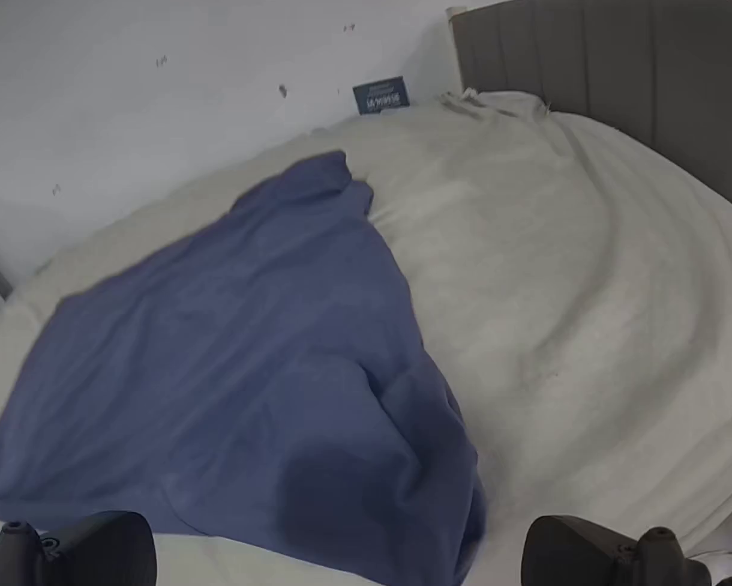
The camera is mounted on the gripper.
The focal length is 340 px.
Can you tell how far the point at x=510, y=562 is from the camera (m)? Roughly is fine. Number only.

0.13

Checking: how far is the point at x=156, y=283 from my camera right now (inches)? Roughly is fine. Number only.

17

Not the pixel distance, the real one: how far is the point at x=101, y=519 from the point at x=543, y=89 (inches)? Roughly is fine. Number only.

34

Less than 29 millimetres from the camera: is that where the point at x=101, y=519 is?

no

